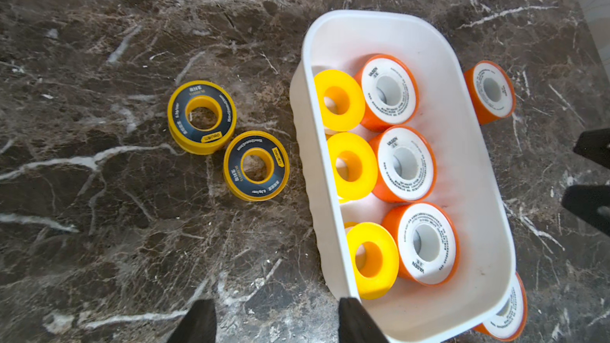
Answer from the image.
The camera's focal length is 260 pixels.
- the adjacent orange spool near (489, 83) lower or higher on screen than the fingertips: higher
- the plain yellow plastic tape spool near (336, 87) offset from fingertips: right: 58 mm, up: 35 mm, forward: 189 mm
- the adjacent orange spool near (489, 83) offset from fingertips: right: 273 mm, up: 21 mm, forward: 276 mm
